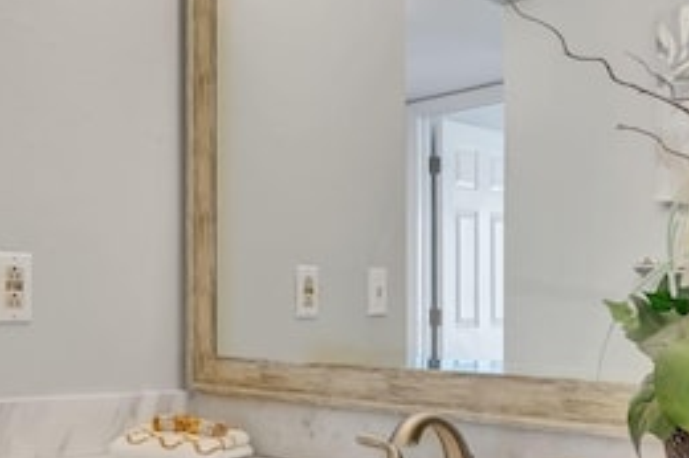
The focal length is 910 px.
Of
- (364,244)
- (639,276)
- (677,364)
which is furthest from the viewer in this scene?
(364,244)

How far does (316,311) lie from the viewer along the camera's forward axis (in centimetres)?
151

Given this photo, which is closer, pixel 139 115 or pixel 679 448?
pixel 679 448

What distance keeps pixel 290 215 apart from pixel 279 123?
0.53 ft

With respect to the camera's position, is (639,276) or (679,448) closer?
(679,448)

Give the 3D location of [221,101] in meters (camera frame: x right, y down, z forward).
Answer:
(-0.23, -0.23, 1.65)

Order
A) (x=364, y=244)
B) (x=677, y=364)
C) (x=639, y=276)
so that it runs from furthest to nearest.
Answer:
(x=364, y=244)
(x=639, y=276)
(x=677, y=364)

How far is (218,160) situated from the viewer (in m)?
1.65

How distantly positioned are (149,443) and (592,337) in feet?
2.16

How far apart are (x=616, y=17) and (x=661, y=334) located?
0.53m

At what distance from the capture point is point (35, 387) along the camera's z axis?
141 cm

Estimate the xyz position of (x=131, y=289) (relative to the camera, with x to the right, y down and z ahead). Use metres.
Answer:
(-0.38, 0.11, 1.57)

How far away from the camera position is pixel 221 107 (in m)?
1.65

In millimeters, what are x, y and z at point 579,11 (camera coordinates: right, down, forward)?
(286, -271, 1265)

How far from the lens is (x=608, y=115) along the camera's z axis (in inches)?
48.4

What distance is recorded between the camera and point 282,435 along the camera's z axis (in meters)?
1.51

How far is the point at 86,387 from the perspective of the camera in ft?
4.86

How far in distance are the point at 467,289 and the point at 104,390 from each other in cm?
64

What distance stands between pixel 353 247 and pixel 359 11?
1.23 ft

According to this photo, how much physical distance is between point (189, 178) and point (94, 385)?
426 millimetres

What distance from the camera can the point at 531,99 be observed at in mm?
1302

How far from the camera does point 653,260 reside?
3.80ft

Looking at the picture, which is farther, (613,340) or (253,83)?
(253,83)
